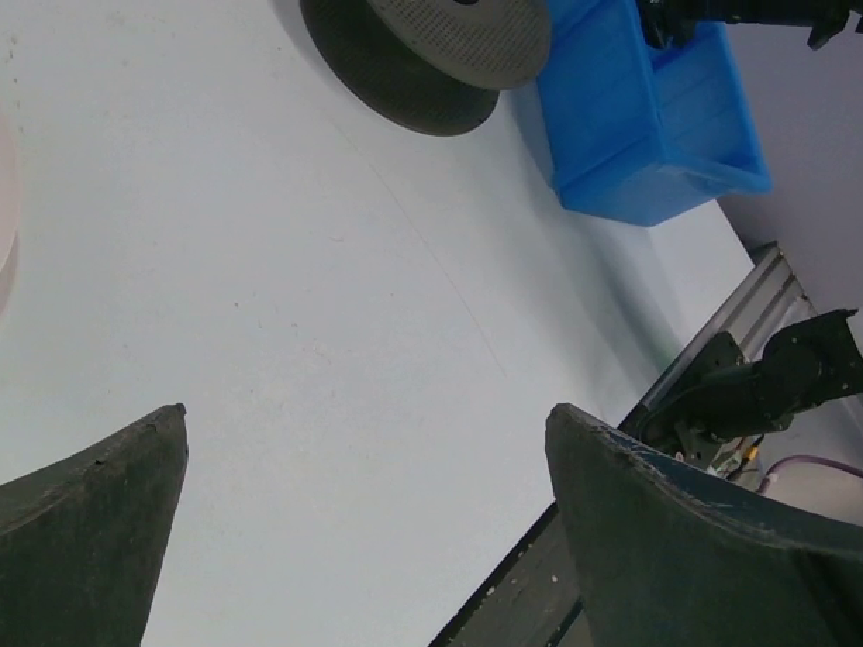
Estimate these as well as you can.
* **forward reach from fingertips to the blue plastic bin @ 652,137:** 34.3 cm
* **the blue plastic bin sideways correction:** Right by 22.1 cm
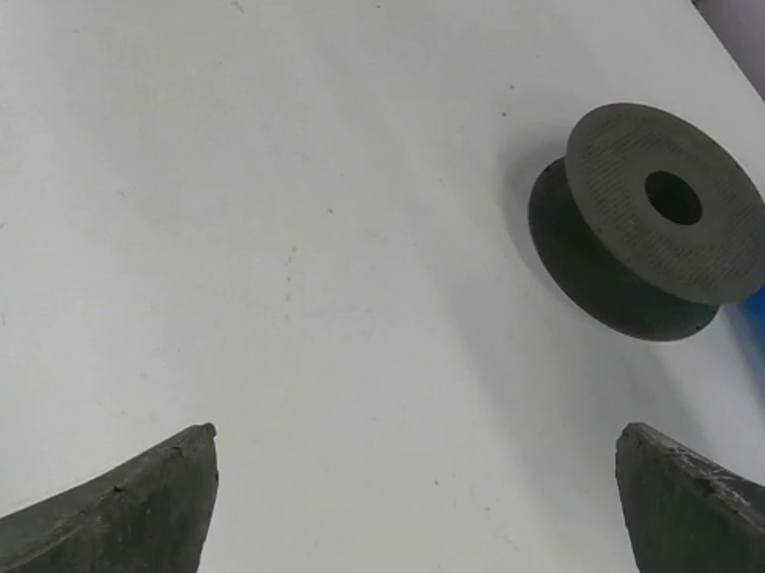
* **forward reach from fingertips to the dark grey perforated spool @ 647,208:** 34.8 cm
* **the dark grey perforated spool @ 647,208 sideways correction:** Right by 17.8 cm
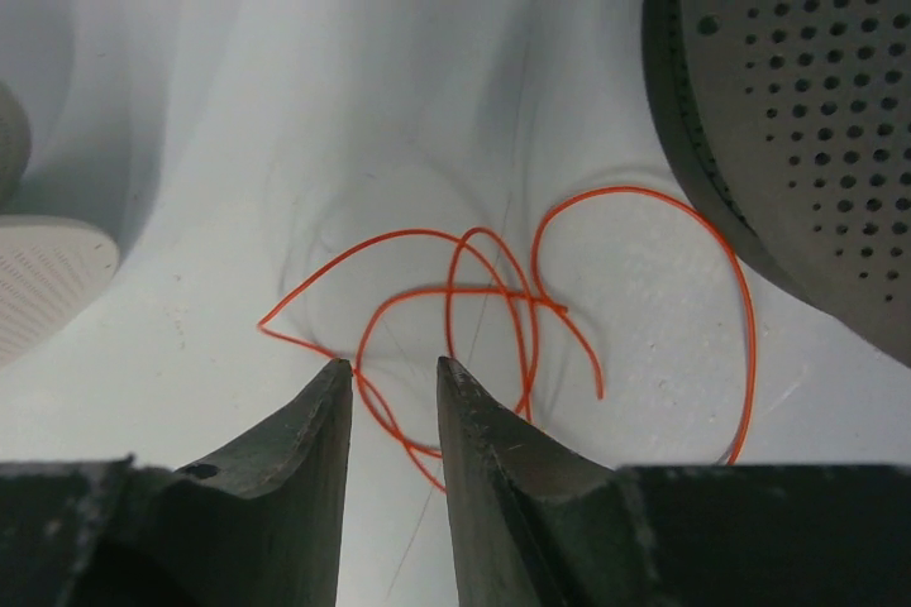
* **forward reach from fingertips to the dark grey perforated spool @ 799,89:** 1.7 cm
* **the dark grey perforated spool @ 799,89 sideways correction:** Right by 7.9 cm
